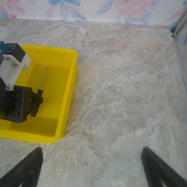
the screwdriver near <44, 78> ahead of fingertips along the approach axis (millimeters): 286
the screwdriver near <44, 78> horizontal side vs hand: left
